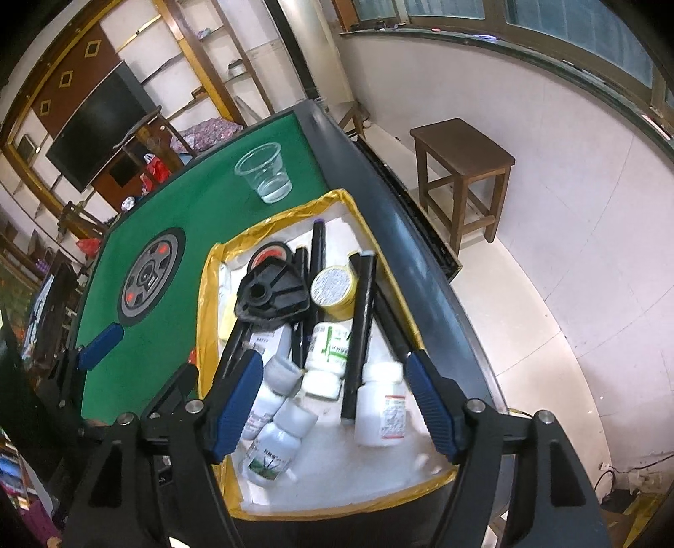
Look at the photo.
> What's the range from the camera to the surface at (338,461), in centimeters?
That's 17.2 centimeters.
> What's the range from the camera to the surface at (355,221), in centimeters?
That's 28.8 centimeters.
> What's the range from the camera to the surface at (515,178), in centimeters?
That's 73.6 centimeters.
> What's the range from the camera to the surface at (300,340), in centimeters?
That's 22.9 centimeters.
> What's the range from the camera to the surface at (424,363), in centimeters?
That's 10.2 centimeters.
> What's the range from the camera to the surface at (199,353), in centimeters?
That's 22.0 centimeters.
